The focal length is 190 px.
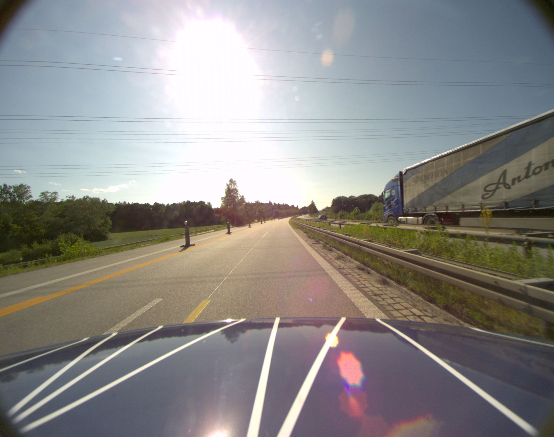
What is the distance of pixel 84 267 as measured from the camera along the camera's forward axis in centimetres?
759

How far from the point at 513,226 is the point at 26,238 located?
105124 mm

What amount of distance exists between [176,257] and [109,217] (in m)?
90.1

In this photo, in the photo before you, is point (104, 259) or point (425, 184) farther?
point (425, 184)

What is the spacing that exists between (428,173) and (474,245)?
8492mm

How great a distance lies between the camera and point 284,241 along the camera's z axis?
13616mm

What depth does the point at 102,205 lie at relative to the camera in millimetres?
72468

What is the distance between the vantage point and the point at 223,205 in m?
51.1

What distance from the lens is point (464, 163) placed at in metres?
8.28

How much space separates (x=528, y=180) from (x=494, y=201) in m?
1.14

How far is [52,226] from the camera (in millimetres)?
65321

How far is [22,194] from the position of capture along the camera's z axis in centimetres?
6903

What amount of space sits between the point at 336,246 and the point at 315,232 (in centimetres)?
460

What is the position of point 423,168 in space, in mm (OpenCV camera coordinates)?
(8432, -2993, 11247)

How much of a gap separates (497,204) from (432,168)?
3.70m

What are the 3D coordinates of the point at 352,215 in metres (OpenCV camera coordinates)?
(18.88, -1.39, 49.41)

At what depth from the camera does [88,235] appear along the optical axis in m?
69.7

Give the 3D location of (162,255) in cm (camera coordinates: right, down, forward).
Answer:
(-563, 170, 945)

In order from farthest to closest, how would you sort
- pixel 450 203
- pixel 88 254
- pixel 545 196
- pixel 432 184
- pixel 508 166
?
pixel 88 254 → pixel 432 184 → pixel 450 203 → pixel 508 166 → pixel 545 196

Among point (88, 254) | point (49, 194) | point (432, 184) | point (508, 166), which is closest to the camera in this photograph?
point (508, 166)

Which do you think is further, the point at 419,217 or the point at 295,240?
the point at 295,240

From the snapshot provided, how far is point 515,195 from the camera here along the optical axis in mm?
6504

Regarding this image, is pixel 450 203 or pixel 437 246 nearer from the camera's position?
pixel 437 246
